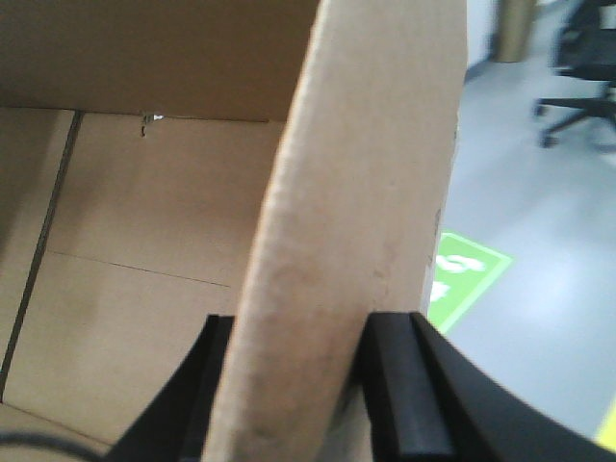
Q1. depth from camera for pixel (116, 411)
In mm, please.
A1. 338

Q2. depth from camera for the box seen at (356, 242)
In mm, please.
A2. 101

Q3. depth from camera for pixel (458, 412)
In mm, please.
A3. 72

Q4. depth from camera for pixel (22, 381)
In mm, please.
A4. 391

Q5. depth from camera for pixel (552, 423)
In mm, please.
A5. 69

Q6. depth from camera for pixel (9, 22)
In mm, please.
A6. 286

